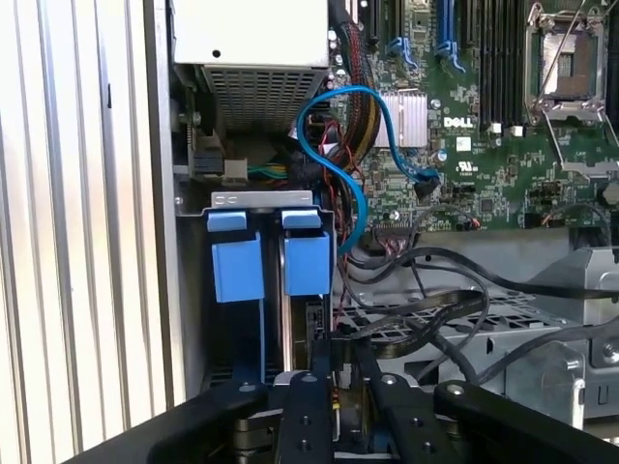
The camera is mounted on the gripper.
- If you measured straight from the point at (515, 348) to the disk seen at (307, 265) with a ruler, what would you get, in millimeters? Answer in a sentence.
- The distance is about 174 mm.
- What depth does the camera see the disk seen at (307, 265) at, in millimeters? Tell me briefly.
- About 173 mm from the camera.
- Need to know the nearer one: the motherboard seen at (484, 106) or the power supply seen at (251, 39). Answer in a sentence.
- The power supply is closer.
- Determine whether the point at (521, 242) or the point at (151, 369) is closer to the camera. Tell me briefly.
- Should be the point at (151, 369).
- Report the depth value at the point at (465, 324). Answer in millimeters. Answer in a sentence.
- The camera is 272 mm from the point at (465, 324).
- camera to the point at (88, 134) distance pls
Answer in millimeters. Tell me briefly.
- Roughly 290 mm.
